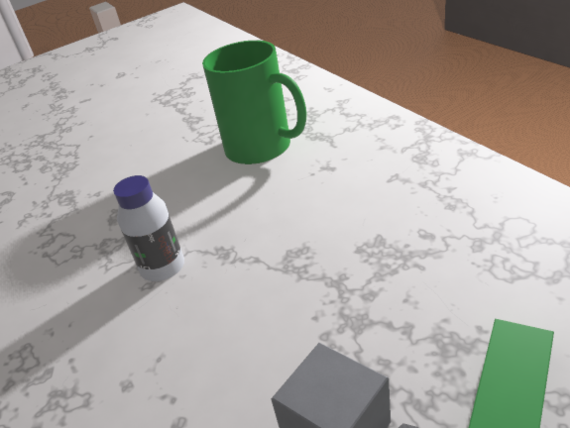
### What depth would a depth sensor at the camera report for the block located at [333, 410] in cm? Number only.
31.4

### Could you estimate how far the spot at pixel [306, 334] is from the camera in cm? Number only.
42.3

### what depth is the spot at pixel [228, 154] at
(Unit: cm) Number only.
63.1

